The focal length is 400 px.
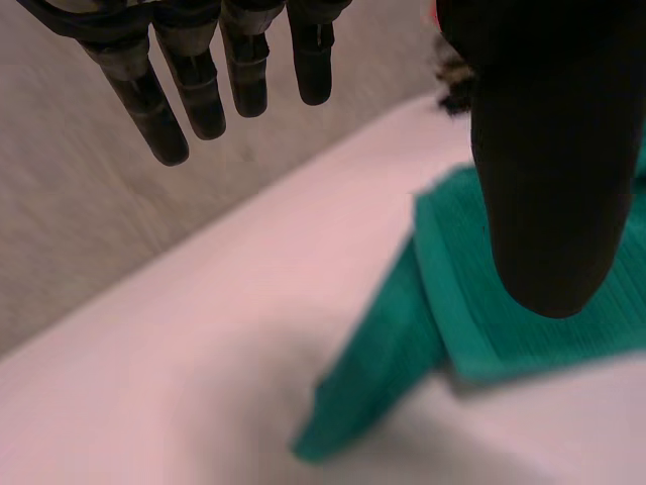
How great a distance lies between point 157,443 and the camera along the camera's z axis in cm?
22.5

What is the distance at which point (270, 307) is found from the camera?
312 mm

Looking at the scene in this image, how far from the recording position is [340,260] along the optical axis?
1.088 feet

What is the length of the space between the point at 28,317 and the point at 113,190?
201 millimetres

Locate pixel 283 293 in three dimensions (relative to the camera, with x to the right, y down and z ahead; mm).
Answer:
(-33, 39, 323)

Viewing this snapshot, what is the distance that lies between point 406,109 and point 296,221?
0.502 metres

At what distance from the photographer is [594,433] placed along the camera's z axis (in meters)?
0.145

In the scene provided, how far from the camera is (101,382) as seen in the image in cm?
31.8

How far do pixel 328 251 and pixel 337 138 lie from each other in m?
0.513

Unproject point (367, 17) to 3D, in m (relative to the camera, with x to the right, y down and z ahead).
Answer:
(0.094, -0.491, 0.846)

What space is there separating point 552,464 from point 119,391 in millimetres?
282

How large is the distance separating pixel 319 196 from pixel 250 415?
1.152ft

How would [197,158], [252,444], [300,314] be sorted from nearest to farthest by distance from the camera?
1. [252,444]
2. [300,314]
3. [197,158]

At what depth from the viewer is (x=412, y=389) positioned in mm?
190

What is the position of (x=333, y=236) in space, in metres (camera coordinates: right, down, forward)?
(0.009, -0.009, 0.381)

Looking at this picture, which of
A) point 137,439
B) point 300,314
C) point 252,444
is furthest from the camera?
point 300,314

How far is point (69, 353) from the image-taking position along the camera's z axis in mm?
411

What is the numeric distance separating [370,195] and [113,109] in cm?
39.6

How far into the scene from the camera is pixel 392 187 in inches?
17.25

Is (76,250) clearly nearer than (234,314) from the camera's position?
No

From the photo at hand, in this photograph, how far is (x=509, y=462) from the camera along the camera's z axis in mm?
146

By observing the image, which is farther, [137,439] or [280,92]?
[280,92]

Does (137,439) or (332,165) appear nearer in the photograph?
(137,439)
